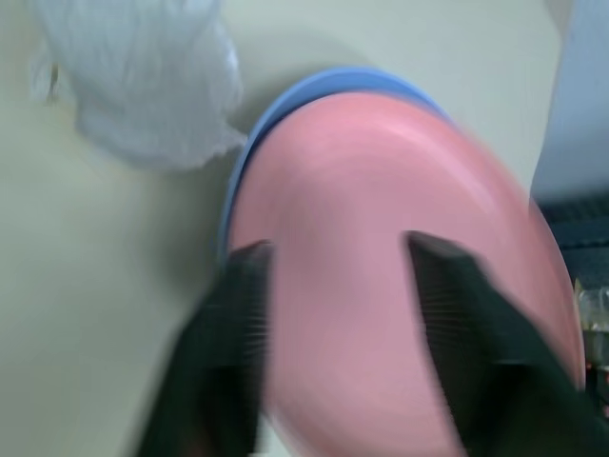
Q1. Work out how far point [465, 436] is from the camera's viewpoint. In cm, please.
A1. About 7.3 centimetres.

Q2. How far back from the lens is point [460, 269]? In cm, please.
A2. Roughly 7.6 centimetres from the viewpoint.

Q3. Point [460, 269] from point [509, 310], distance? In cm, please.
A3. It comes to 1.2 centimetres.

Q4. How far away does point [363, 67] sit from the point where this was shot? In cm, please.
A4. Estimated at 25.0 centimetres.

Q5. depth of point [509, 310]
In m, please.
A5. Its depth is about 0.068 metres.

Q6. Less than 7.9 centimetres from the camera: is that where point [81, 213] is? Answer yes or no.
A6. no

